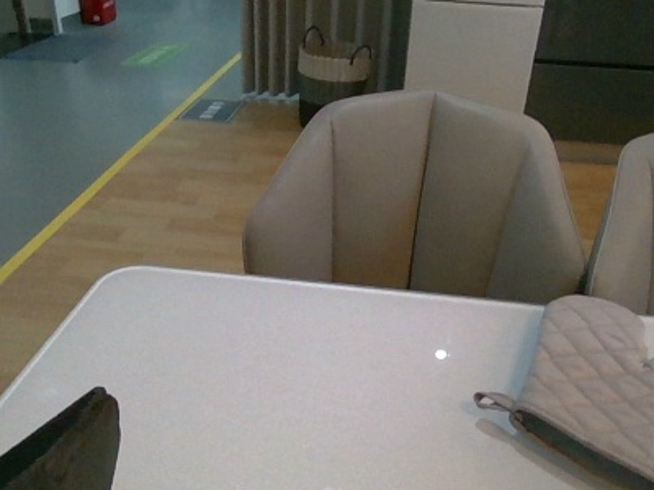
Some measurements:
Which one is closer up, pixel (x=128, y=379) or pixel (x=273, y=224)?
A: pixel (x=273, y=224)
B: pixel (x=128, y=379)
B
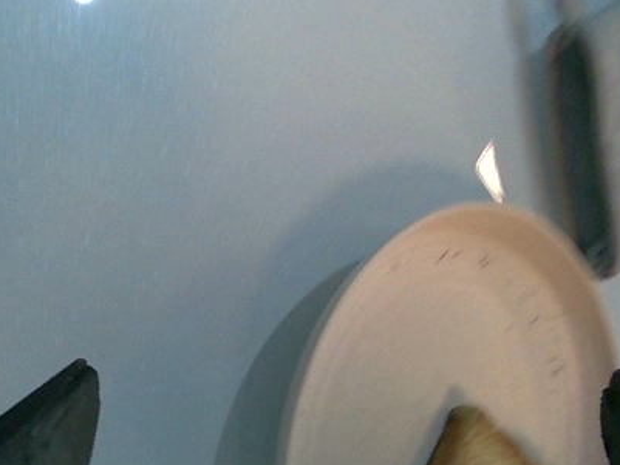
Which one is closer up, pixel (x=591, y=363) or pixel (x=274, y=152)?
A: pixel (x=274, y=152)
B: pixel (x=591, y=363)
A
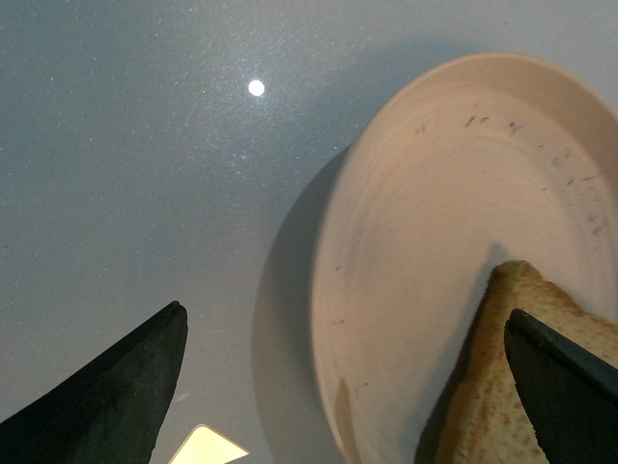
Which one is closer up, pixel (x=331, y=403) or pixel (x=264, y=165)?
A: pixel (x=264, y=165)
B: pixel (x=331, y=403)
B
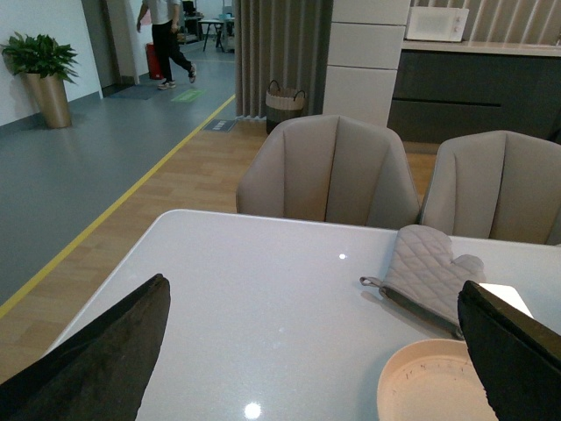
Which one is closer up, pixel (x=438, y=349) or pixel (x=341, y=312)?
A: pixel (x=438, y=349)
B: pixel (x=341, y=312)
A
